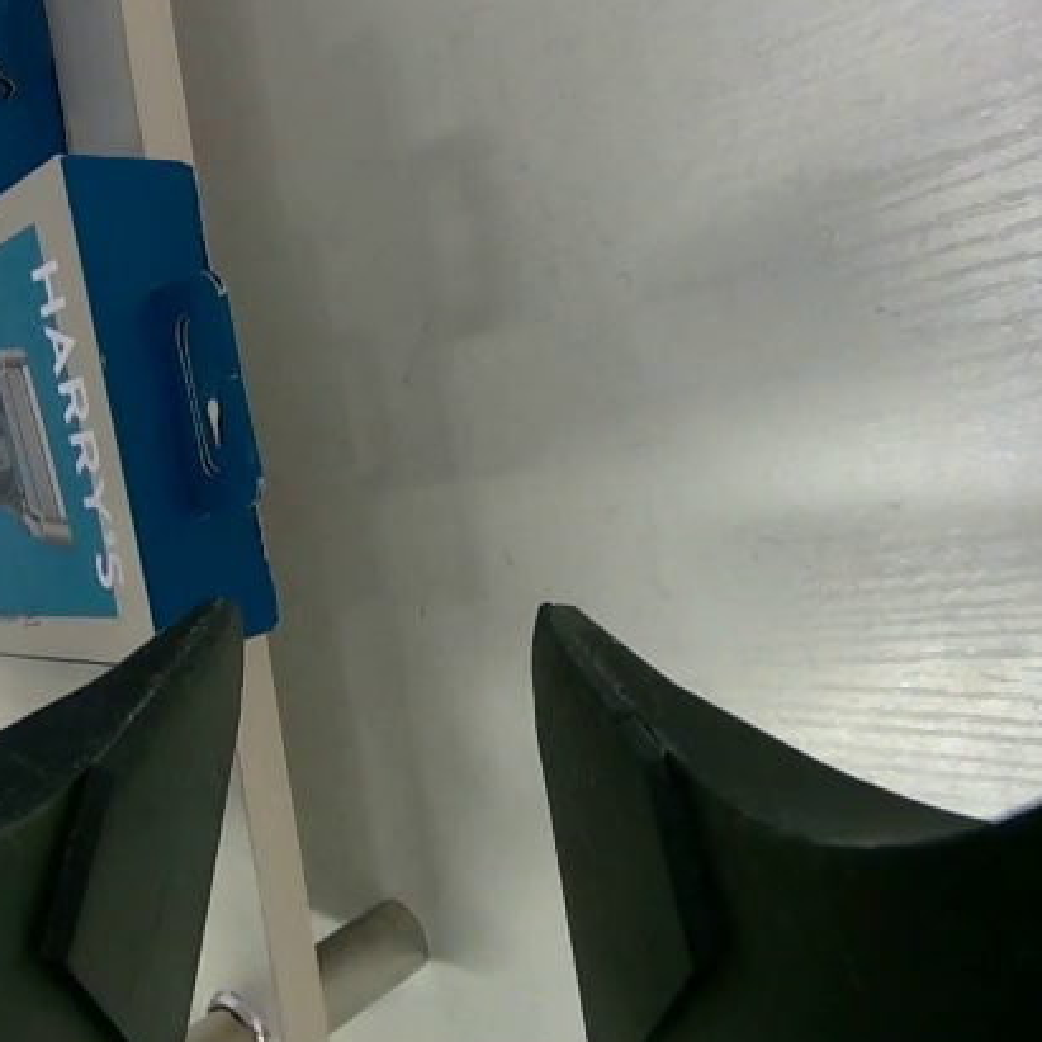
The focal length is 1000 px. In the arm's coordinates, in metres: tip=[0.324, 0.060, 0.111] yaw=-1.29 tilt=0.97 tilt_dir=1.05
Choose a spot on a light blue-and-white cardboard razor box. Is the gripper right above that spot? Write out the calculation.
Light blue-and-white cardboard razor box: pixel (34, 394)
Spot straight below the gripper: (709, 488)
Error right in the picture ≈ -0.117 m
Error up in the picture ≈ 0.019 m
Picture right, in the arm's axes = (cos(yaw), sin(yaw)) = (cos(-1.29), sin(-1.29)) = (0.277, -0.961)
Picture up, in the arm's axes = (-sin(yaw), cos(yaw)) = (0.961, 0.277)
Move = error right · picture right + error up · picture up = -0.117 · (0.277, -0.961) + 0.019 · (0.961, 0.277) = (-0.014, 0.118) m
New position = tip + move = (0.324, 0.060) + (-0.014, 0.118) = (0.310, 0.178) m
Length of the move = √((-0.014)² + 0.118²) = 0.119 m
Lined up (within 0.02 m)? 0.119 ≥ 0.02, so no
